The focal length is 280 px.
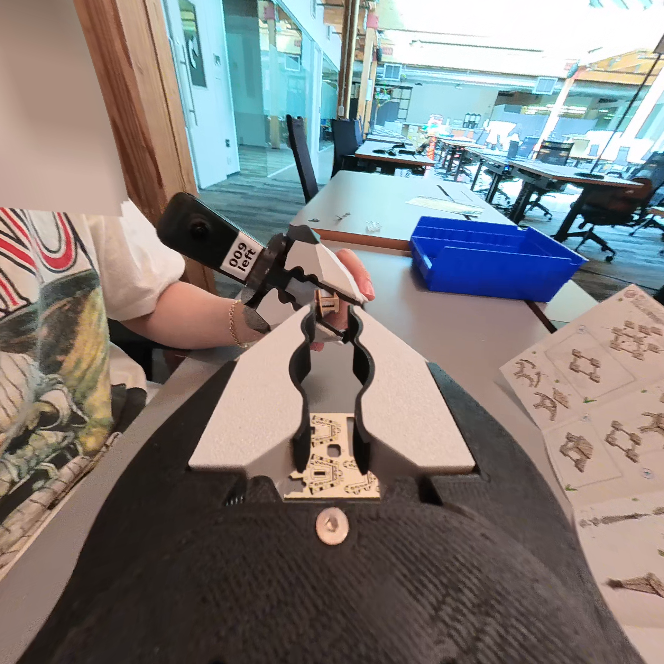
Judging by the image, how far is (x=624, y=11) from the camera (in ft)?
12.930

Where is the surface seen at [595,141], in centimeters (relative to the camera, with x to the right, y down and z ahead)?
(409.2, -295.8, 432.9)

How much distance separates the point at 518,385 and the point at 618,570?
189 millimetres

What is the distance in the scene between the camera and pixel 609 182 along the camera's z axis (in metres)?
2.461

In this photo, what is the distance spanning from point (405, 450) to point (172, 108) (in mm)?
992

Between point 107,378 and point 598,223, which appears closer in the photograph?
point 107,378

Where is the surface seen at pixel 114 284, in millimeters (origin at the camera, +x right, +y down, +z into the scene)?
(-266, -58, 342)

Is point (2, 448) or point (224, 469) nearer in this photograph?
point (224, 469)

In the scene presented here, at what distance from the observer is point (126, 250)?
13.15 inches

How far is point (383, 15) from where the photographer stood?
484.8cm

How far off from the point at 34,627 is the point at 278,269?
290 millimetres

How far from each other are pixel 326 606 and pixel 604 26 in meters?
7.309

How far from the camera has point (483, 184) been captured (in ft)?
16.315

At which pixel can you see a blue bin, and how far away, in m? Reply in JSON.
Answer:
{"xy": [496, 258], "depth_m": 0.534}

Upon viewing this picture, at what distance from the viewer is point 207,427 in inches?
2.81

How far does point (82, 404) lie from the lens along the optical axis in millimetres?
287

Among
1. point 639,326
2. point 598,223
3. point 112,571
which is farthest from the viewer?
point 598,223

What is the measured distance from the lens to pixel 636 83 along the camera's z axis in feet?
14.608

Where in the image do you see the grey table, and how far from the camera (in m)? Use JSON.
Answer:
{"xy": [449, 323], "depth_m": 0.504}
